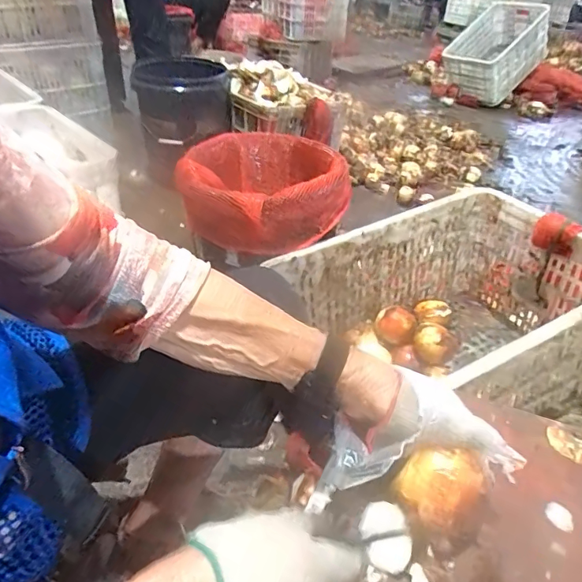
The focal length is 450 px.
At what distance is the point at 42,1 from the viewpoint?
117.6 centimetres

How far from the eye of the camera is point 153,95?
1.41m

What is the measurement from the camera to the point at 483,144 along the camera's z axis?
204.3 centimetres

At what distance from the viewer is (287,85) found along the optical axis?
1.58 metres

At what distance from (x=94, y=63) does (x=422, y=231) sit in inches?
44.67

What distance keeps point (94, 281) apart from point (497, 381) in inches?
21.13

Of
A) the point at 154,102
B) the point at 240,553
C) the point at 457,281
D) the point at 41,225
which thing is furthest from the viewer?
the point at 154,102

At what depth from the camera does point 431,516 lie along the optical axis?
34.5cm

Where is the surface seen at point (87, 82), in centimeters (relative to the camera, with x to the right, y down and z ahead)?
(-63.2, -64.7, 139.1)

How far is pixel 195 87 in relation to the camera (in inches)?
54.95

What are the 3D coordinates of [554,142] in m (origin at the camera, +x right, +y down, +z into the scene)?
(1.300, -0.733, 2.210)

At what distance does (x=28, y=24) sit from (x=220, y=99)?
549 mm

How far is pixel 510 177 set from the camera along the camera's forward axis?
5.983 ft

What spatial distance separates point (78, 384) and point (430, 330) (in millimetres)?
602

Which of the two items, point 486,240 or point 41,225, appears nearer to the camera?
point 41,225

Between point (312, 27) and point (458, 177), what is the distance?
1301 millimetres

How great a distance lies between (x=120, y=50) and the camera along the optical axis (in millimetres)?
2127

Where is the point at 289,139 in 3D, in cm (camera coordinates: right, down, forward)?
(-0.4, -32.4, 95.6)

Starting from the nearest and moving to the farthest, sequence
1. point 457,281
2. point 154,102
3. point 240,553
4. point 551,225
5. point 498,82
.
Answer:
point 240,553 → point 551,225 → point 457,281 → point 154,102 → point 498,82

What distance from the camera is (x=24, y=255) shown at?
270 mm

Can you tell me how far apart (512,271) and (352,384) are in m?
0.67

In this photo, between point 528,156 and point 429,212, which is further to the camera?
point 528,156

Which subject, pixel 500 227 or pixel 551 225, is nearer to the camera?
pixel 551 225
